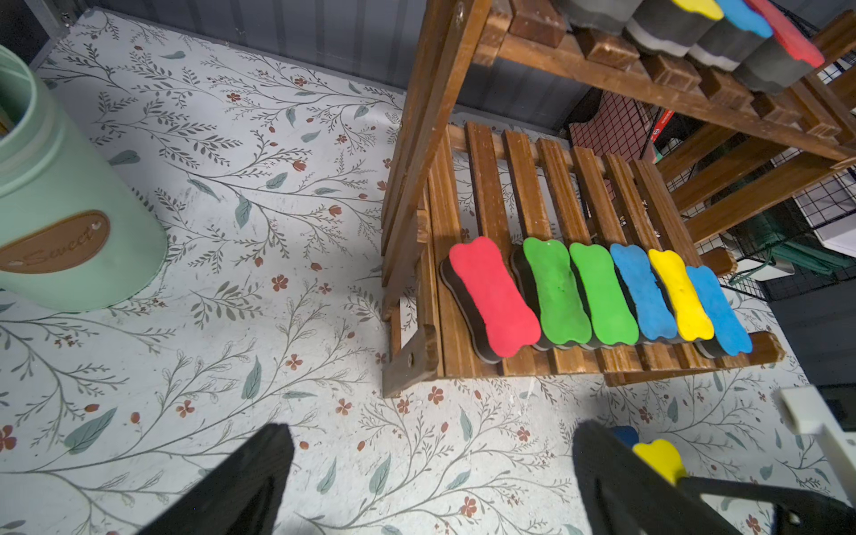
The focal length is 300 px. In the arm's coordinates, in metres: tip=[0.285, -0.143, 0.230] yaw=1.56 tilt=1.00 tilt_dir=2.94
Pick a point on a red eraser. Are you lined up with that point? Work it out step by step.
Red eraser: at (512, 326)
Spot straight below the gripper: (362, 442)
Gap right in the image ≈ 0.064 m
Gap up in the image ≈ 0.054 m
Image right, in the arm's axes = (cos(yaw), sin(yaw)) = (cos(1.56), sin(1.56)) = (0.011, 1.000)
Image up, in the arm's axes = (-sin(yaw), cos(yaw)) = (-1.000, 0.011)
Move = gap right × image right + gap up × image up = 0.064 × (0.011, 1.000) + 0.054 × (-1.000, 0.011) = (-0.053, 0.065) m
Target = tip + move = (0.285, -0.143) + (-0.053, 0.065) = (0.232, -0.078) m
Length of the move = √((-0.053)² + 0.065²) = 0.084 m
Lined up (within 0.02 m)? 0.084 ≥ 0.02, so no
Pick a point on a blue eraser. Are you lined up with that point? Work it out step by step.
Blue eraser: at (655, 320)
Spot straight below the gripper: (362, 442)
Gap right in the image ≈ 0.180 m
Gap up in the image ≈ 0.068 m
Image right, in the arm's axes = (cos(yaw), sin(yaw)) = (cos(1.56), sin(1.56)) = (0.011, 1.000)
Image up, in the arm's axes = (-sin(yaw), cos(yaw)) = (-1.000, 0.011)
Move = gap right × image right + gap up × image up = 0.180 × (0.011, 1.000) + 0.068 × (-1.000, 0.011) = (-0.066, 0.181) m
Target = tip + move = (0.285, -0.143) + (-0.066, 0.181) = (0.219, 0.038) m
Length of the move = √((-0.066)² + 0.181²) = 0.193 m
Lined up (within 0.02 m)? 0.193 ≥ 0.02, so no
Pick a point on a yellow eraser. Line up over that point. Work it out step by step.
Yellow eraser: at (693, 322)
Spot straight below the gripper: (362, 442)
Gap right in the image ≈ 0.218 m
Gap up in the image ≈ 0.070 m
Image right, in the arm's axes = (cos(yaw), sin(yaw)) = (cos(1.56), sin(1.56)) = (0.011, 1.000)
Image up, in the arm's axes = (-sin(yaw), cos(yaw)) = (-1.000, 0.011)
Move = gap right × image right + gap up × image up = 0.218 × (0.011, 1.000) + 0.070 × (-1.000, 0.011) = (-0.068, 0.219) m
Target = tip + move = (0.285, -0.143) + (-0.068, 0.219) = (0.217, 0.076) m
Length of the move = √((-0.068)² + 0.219²) = 0.229 m
Lined up already (within 0.02 m)? 0.229 ≥ 0.02, so no
